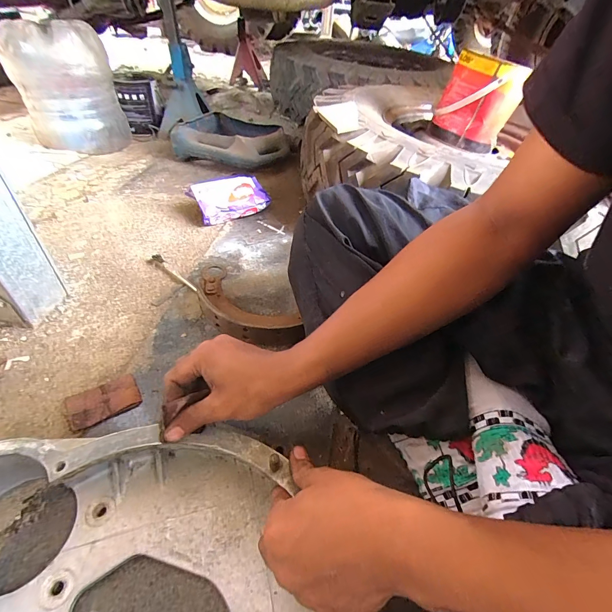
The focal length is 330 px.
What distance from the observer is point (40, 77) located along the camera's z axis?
77.0 centimetres

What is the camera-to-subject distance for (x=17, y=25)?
0.708 metres

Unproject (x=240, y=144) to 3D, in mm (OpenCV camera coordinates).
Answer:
(-172, -424, 859)

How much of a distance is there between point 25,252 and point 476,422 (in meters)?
0.581

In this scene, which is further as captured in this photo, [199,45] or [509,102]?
[199,45]

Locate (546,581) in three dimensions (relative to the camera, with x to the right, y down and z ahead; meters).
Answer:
(0.120, 0.138, 0.164)

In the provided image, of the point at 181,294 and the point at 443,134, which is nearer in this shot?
the point at 181,294

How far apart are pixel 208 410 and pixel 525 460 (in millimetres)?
284

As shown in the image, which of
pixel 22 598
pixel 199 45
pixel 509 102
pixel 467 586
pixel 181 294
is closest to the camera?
pixel 467 586

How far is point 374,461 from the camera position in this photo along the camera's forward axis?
392 mm

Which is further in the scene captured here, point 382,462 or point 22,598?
point 382,462

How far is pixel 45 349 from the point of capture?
0.451 m

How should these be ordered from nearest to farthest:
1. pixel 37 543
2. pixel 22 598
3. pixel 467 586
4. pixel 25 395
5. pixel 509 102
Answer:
pixel 467 586 → pixel 22 598 → pixel 37 543 → pixel 25 395 → pixel 509 102

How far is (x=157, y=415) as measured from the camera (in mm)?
409

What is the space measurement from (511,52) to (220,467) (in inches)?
87.90

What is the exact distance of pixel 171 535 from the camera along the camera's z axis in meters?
0.312

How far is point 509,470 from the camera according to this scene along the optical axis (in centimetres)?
28.3

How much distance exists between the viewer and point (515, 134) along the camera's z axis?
2.825 ft

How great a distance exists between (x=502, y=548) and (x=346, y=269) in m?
0.272

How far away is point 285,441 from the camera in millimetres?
391

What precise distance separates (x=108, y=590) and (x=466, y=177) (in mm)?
663

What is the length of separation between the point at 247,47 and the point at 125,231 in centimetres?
125.5

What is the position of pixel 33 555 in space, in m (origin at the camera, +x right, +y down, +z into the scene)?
(-0.250, 0.229, 0.301)
